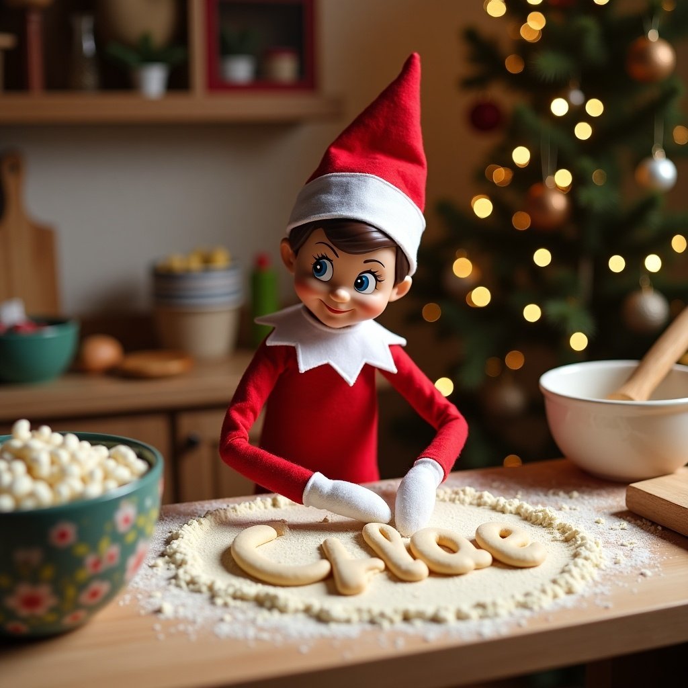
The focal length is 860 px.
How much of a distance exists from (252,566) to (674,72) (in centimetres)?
198

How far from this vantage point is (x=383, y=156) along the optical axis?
100 cm

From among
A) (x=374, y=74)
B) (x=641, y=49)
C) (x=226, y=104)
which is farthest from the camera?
(x=374, y=74)

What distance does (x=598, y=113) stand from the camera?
1856 mm

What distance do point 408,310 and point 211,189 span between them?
0.69m

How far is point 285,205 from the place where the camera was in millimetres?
2436

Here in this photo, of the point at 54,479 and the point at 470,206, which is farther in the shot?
the point at 470,206

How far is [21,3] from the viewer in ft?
6.53

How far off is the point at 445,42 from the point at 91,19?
973 mm

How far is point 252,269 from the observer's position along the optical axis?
2.39m

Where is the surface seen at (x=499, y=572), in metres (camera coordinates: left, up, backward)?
(-0.15, -0.22, -0.81)

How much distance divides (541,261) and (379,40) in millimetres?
886

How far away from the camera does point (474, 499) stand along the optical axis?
101 centimetres

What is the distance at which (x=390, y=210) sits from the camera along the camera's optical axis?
0.97m

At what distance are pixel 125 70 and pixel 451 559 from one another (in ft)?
5.53

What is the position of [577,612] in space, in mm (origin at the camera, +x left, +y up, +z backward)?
(-200, -230, -739)

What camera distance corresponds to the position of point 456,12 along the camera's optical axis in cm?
245

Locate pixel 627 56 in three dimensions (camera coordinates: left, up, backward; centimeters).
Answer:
(-58, 59, -178)

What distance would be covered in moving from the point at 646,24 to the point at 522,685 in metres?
1.48

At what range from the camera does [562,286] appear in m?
1.85

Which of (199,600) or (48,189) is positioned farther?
(48,189)

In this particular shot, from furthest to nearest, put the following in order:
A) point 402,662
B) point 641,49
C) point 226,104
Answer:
point 226,104, point 641,49, point 402,662
